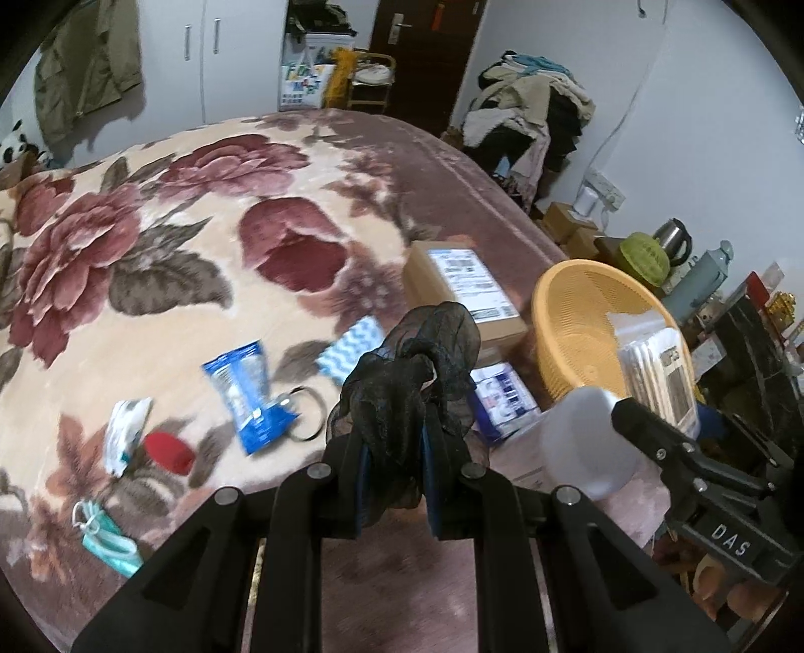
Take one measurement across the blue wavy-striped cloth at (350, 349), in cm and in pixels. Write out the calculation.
Physical size ≈ 8.6 cm
Opposite edges: (326, 374), (377, 322)
Size in pixels = √((377 - 326)² + (374 - 322)²) = 73 px
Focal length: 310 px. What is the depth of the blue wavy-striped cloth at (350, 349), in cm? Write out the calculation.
Distance from the camera = focal length × physical size / size in pixels = 310 × 8.6 / 73 = 36.5 cm
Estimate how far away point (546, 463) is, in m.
0.209
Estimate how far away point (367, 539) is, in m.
0.251
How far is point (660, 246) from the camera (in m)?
0.883
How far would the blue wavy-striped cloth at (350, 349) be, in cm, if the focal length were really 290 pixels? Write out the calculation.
Distance from the camera = focal length × physical size / size in pixels = 290 × 8.6 / 73 = 34.2 cm
